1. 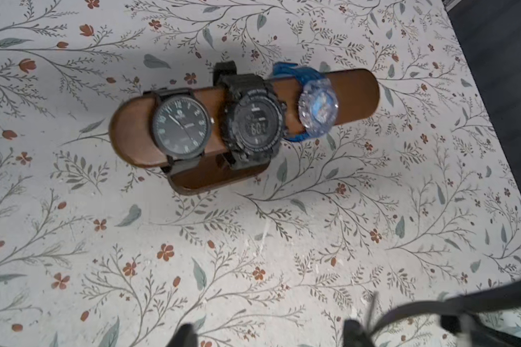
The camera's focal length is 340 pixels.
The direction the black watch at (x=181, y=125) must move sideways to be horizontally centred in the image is right.
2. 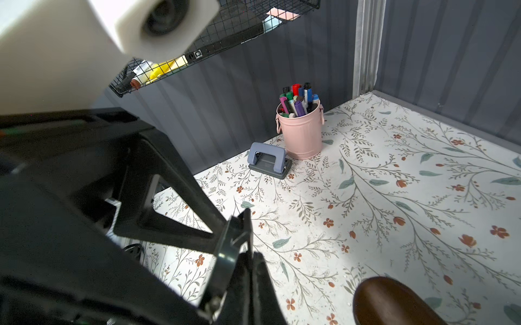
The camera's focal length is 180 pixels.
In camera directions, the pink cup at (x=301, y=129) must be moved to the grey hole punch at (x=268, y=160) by 64 mm left, 64 mm down and 67 mm forward.
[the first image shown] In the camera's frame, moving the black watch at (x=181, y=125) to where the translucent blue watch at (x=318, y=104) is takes 98 mm right, 19 mm up and 44 mm forward.
